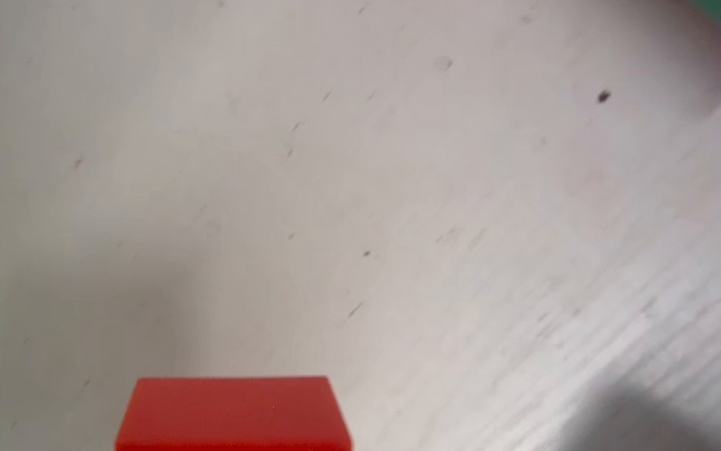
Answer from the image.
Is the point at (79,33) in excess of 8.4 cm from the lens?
yes
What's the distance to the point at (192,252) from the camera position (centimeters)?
12.5 cm
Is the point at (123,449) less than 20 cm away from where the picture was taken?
yes
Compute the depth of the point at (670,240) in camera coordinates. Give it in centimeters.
13.5 cm
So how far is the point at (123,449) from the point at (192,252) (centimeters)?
6.7 cm
